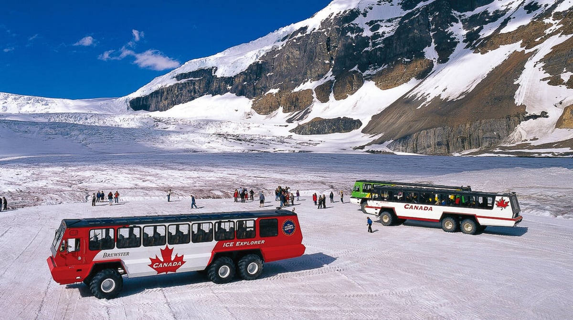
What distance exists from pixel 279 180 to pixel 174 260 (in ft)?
139

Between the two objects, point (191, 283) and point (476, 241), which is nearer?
point (191, 283)

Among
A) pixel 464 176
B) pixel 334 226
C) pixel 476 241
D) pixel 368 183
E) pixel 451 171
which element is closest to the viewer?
pixel 476 241

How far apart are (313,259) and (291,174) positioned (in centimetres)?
4313

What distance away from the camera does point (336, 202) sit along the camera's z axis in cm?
4244

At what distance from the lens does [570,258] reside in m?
18.7

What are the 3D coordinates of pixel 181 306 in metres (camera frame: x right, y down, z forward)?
(-3.31, 4.63, 12.65)

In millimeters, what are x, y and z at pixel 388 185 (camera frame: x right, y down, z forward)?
(8785, 2171, 34375)

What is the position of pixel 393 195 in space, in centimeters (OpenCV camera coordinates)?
(755, 252, 2822)

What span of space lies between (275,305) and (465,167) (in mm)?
67815

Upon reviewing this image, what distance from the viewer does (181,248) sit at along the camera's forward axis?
14.2 meters

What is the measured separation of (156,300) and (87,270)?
245cm

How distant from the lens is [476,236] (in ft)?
80.1

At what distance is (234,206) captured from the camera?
3822 cm

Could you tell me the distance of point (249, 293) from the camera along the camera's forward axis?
45.5 feet

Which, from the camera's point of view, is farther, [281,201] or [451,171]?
[451,171]

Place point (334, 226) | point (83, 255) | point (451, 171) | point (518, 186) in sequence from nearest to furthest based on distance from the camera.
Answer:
1. point (83, 255)
2. point (334, 226)
3. point (518, 186)
4. point (451, 171)

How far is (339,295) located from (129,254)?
7.26m

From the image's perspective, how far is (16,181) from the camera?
50.4 meters

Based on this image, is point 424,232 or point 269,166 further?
point 269,166

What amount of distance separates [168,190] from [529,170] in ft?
161

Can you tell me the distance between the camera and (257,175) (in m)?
60.0

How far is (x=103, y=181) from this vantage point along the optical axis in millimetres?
53000
